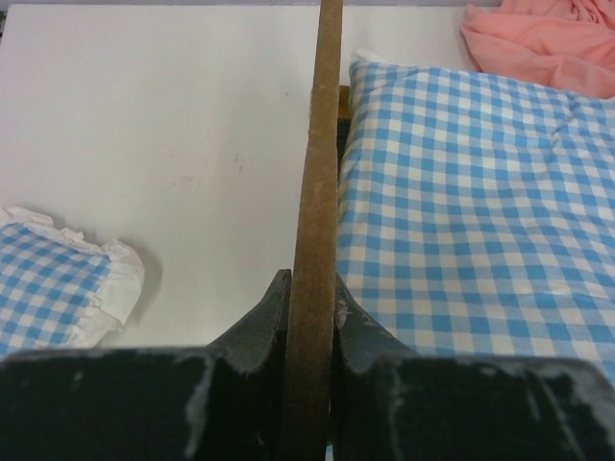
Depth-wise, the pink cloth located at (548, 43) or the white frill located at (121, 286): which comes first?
The white frill

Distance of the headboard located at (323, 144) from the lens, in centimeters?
12.0 cm

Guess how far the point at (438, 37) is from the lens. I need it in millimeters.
523 mm

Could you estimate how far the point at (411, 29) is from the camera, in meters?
0.525 m

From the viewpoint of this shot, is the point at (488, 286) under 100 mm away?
No

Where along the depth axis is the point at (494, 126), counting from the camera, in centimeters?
31.6 cm

